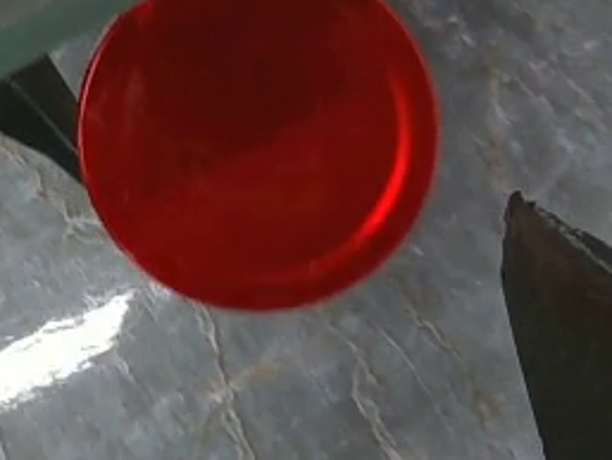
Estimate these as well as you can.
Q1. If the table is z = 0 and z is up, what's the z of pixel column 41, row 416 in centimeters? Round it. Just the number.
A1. 0

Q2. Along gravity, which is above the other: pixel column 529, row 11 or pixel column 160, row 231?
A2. pixel column 160, row 231

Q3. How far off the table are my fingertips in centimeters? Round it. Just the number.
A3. 14

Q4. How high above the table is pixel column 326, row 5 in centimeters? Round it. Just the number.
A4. 13

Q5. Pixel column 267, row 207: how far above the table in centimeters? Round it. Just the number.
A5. 13

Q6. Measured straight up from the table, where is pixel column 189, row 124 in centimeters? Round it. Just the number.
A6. 13

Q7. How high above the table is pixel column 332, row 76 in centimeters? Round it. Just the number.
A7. 13

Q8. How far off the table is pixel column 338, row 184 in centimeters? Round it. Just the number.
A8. 13

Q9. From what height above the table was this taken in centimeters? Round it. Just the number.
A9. 29

